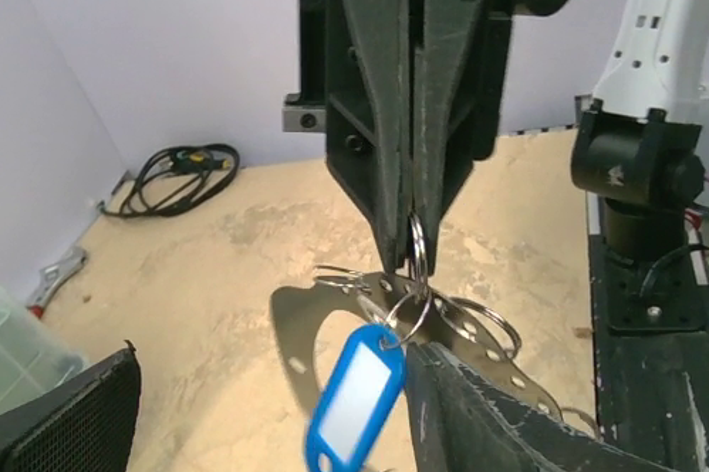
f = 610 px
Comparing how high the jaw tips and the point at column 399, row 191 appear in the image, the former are lower.
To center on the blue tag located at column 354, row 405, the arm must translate right.
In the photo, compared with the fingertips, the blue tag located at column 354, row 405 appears lower.
